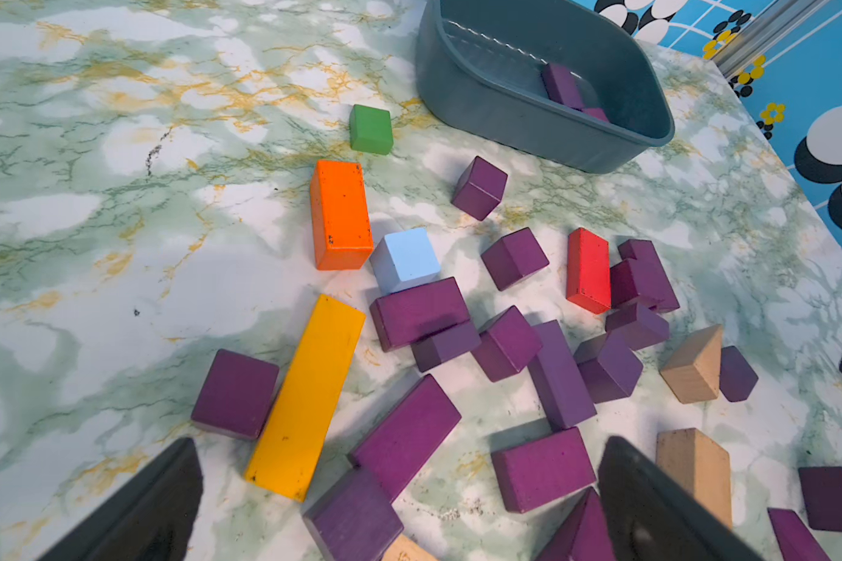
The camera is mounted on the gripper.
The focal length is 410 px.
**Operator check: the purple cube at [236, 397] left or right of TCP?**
left

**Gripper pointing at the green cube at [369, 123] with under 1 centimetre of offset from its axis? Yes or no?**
no

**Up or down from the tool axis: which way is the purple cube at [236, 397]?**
down

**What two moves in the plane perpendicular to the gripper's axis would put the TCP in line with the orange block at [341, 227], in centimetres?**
left 2.9 centimetres, down 2.1 centimetres

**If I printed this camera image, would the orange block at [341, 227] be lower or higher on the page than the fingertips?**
higher

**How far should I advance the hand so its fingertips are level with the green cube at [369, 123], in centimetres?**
24.7 centimetres

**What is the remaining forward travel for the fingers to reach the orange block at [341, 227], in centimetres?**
15.4 centimetres

